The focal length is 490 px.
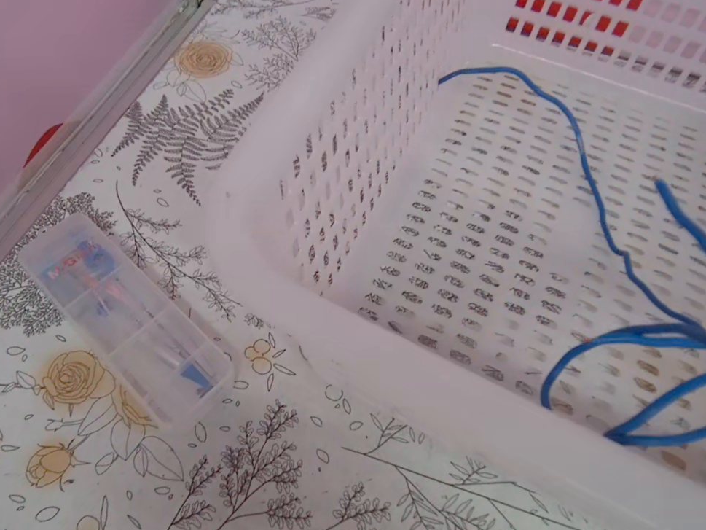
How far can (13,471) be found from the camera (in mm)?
182

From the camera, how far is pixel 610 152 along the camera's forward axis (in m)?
0.34

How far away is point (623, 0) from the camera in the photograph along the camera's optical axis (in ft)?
1.19

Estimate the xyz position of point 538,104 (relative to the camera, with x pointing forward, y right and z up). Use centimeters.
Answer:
(36.3, 11.6, 9.5)

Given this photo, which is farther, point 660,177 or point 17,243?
point 660,177

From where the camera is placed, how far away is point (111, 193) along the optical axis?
10.84 inches

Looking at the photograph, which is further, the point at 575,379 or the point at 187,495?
the point at 575,379

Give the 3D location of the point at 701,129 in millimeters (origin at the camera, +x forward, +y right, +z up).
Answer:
(370, 215, 76)

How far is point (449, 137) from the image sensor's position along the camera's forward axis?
1.095ft

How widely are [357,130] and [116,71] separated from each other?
0.823ft

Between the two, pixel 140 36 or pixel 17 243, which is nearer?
pixel 17 243

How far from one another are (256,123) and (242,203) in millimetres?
34

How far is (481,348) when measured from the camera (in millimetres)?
249

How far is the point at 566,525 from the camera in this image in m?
0.21

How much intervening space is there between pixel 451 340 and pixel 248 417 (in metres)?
0.10

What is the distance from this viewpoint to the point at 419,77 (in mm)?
294

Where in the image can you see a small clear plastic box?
(129, 316)

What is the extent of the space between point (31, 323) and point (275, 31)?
26.9 centimetres
